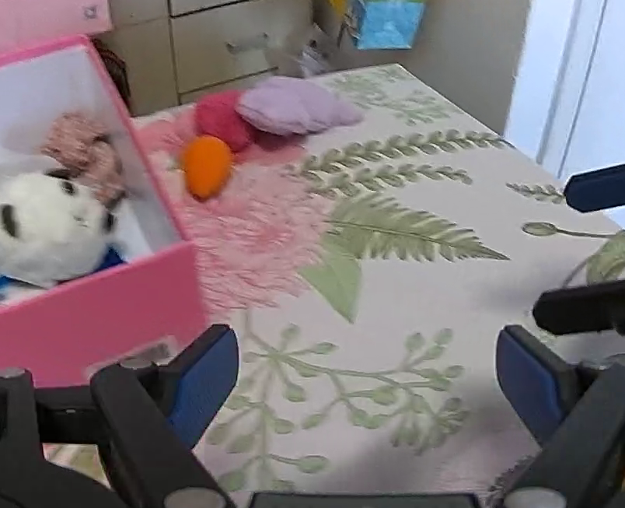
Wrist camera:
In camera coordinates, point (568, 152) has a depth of 92.2 centimeters.
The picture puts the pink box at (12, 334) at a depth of 23.0 centimeters.
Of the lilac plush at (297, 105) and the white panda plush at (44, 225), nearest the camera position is the white panda plush.
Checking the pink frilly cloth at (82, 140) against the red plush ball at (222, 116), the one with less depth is the pink frilly cloth.
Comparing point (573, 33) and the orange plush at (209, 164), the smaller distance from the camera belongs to the orange plush at (209, 164).
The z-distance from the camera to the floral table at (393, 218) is 43.9 centimeters.
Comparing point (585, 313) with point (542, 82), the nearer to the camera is point (585, 313).
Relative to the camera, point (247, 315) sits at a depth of 37.0 centimeters.
